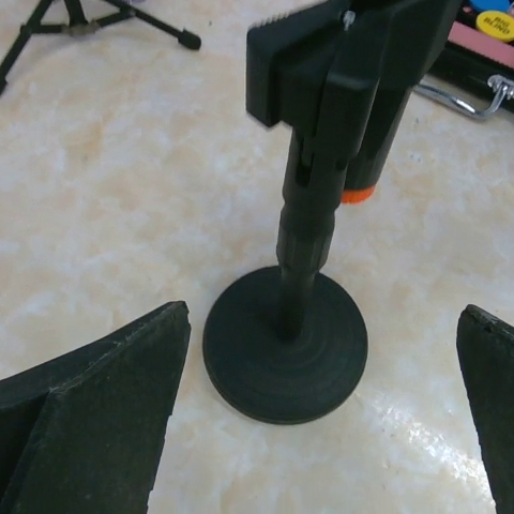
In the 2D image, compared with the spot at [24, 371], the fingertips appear higher.
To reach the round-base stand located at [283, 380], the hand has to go left.
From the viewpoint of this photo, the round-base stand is 289 millimetres away.
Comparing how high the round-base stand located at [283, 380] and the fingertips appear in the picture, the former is lower.
